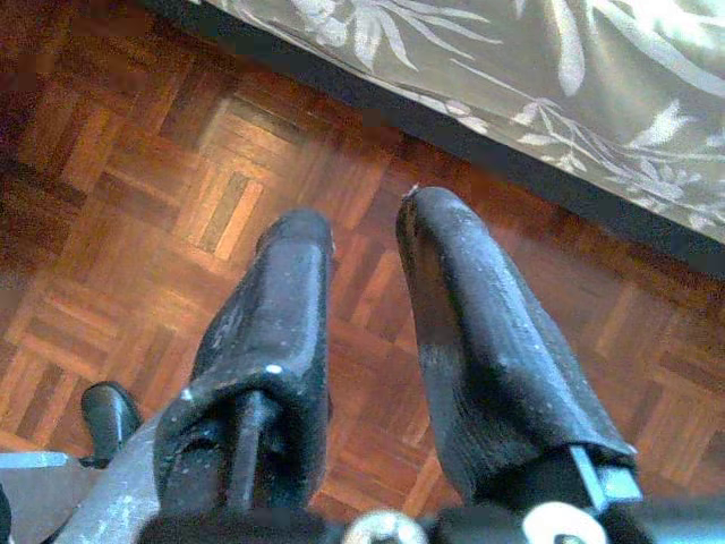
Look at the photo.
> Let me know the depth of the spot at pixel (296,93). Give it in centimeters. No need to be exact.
67 cm
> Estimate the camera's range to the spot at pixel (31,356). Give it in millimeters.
684 mm
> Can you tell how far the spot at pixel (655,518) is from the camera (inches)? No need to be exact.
2 in
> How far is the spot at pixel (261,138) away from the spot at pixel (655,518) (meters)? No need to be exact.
0.68 m
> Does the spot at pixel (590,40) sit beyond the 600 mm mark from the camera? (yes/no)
No
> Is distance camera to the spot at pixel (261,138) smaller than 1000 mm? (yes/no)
Yes
